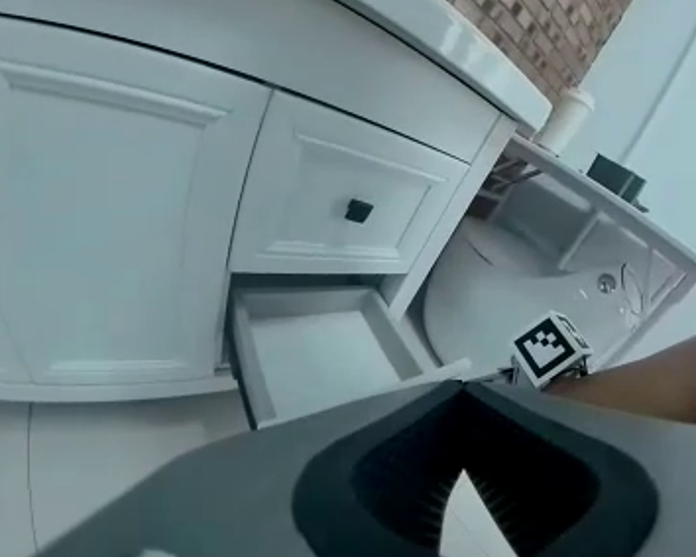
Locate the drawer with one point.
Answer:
[317, 341]

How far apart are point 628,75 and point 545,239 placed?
34.91 inches

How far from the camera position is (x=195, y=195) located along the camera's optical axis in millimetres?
297

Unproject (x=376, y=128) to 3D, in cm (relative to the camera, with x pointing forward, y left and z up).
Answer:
(31.0, -2.4, 16.6)

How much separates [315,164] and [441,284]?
733 millimetres

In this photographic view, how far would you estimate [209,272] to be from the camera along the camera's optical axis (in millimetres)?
368

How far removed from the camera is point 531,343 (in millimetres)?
291

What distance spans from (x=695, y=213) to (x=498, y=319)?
0.976m

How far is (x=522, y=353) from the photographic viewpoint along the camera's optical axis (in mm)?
295

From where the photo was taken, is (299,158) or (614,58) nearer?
(299,158)

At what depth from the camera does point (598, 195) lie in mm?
495

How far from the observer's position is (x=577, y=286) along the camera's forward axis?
23.18 inches

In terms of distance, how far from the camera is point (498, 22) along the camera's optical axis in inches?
24.87

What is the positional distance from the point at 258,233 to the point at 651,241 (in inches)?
29.35

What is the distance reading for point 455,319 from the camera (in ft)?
2.984

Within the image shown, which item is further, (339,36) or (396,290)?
(396,290)

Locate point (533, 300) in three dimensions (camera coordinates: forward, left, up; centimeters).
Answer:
(68.5, -48.3, -7.2)

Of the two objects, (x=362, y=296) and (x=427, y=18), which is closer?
(x=427, y=18)
